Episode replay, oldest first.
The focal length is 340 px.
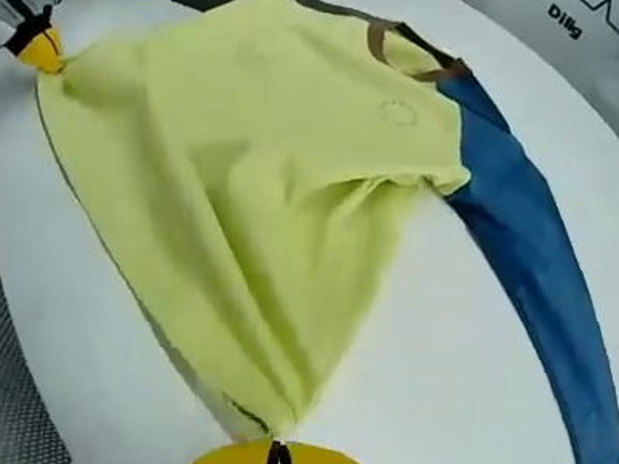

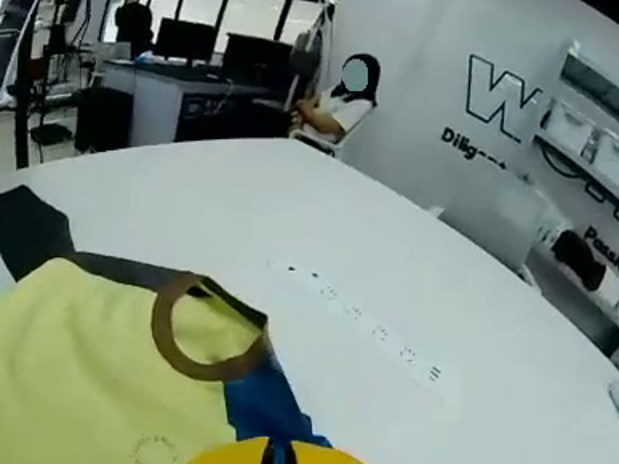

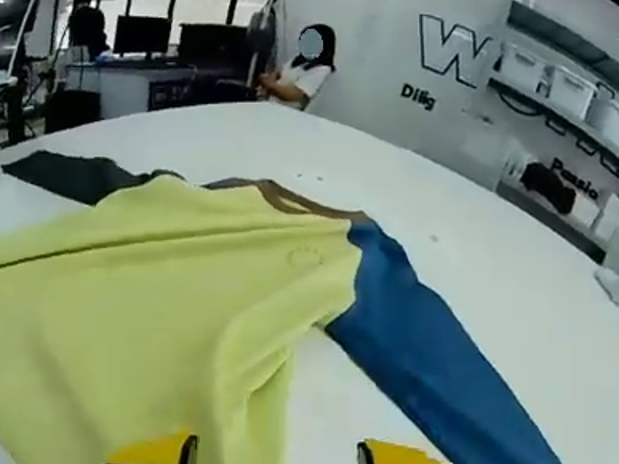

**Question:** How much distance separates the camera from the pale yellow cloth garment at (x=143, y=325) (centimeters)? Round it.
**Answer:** 20 centimeters.

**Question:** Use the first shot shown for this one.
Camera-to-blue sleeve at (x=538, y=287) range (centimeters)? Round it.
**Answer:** Its depth is about 21 centimeters.

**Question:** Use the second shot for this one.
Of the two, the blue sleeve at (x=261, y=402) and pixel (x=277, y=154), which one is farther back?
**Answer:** Pixel (x=277, y=154), it's more distant.

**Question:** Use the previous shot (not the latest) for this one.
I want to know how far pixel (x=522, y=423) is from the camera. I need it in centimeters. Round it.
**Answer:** It's about 33 centimeters away.

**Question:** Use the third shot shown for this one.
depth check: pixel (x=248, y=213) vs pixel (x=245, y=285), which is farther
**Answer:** Pixel (x=248, y=213), it's more distant.

